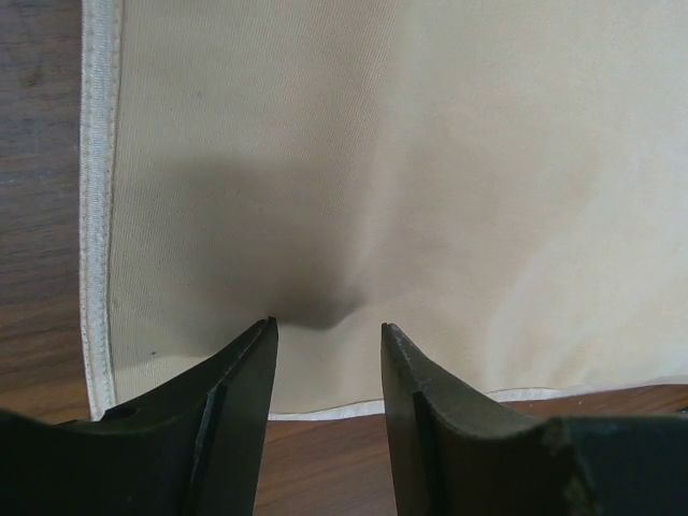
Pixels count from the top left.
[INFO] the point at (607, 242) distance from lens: 195 millimeters.
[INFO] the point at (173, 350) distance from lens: 147 millimeters.
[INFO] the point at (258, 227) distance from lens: 132 millimeters.
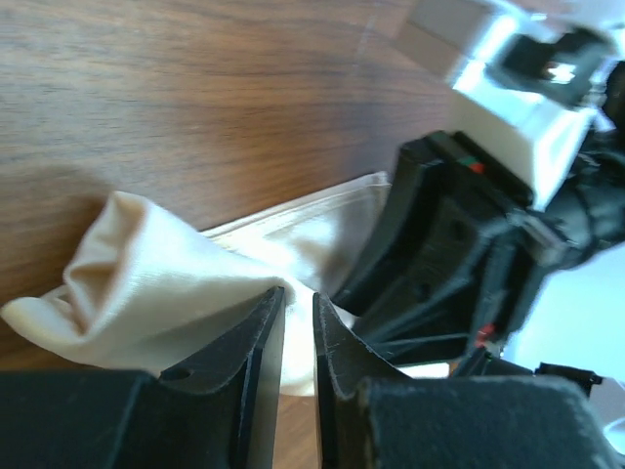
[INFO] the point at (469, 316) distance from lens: 173 millimeters.
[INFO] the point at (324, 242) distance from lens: 210 millimeters.
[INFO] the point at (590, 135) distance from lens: 181 millimeters.
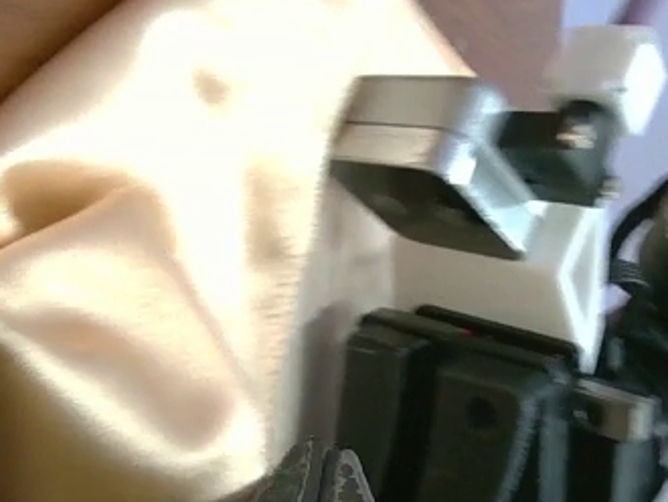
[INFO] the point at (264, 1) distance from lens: 156 millimeters.
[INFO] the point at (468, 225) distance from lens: 175 millimeters.
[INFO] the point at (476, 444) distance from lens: 171 millimeters.
